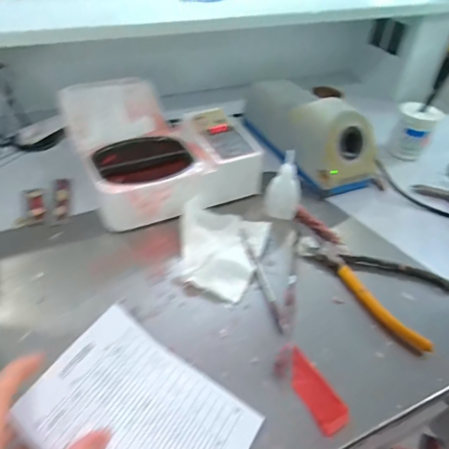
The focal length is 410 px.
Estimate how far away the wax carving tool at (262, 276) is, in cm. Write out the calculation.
Edge pixels: (240, 228), (284, 331)
Actual span parallel to the image plane ≈ 11.0 cm
Span in pixels = √((284 - 240)² + (331 - 228)²) = 112 px
Depth = focal length · actual span / span in pixels = 410 · 11.0 / 112 = 40.3 cm
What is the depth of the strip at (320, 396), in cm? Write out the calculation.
Edge pixels: (292, 350), (347, 423)
Actual span parallel to the image plane ≈ 7.1 cm
Span in pixels = √((347 - 292)² + (423 - 350)²) = 91 px
Depth = focal length · actual span / span in pixels = 410 · 7.1 / 91 = 32.0 cm
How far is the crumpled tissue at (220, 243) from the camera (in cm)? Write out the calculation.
Edge pixels: (179, 219), (264, 248)
Actual span parallel to the image plane ≈ 9.3 cm
Span in pixels = √((264 - 179)² + (248 - 219)²) = 90 px
Depth = focal length · actual span / span in pixels = 410 · 9.3 / 90 = 42.4 cm
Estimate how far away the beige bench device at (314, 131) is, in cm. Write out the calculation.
Edge pixels: (268, 81), (383, 190)
Actual span parallel to the image plane ≈ 21.9 cm
Span in pixels = √((383 - 268)² + (190 - 81)²) = 158 px
Depth = focal length · actual span / span in pixels = 410 · 21.9 / 158 = 56.8 cm
